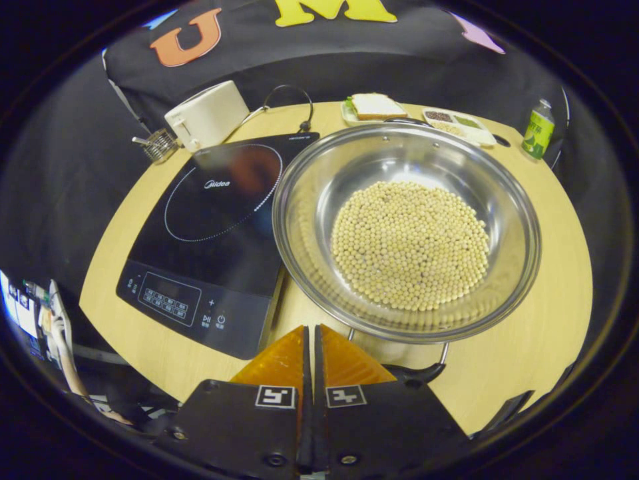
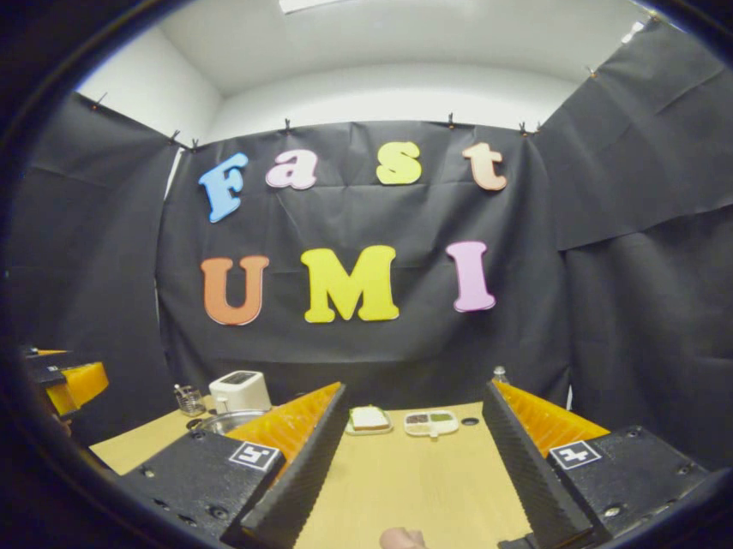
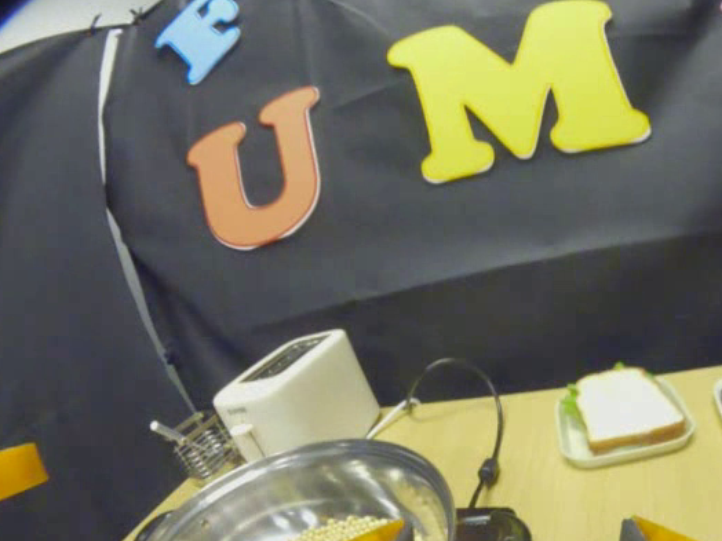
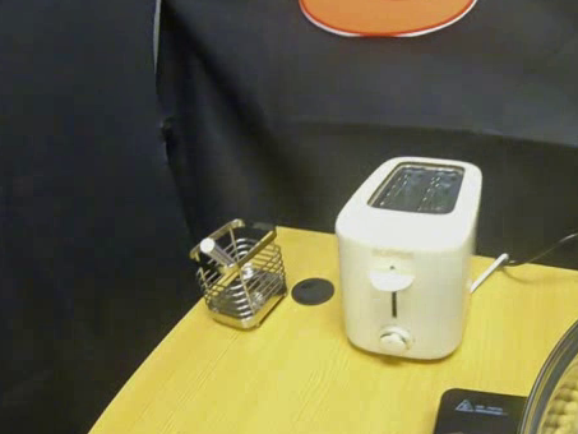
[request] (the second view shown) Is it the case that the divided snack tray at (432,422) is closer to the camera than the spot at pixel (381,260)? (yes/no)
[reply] Yes.
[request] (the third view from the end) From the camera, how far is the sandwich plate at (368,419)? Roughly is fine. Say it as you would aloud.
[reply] Seven hundred thirty-seven millimetres.
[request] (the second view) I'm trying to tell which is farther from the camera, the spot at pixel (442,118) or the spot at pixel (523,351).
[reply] The spot at pixel (442,118).
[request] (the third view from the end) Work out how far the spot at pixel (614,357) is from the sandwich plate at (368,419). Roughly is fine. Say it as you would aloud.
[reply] Eight hundred fifty-seven millimetres.
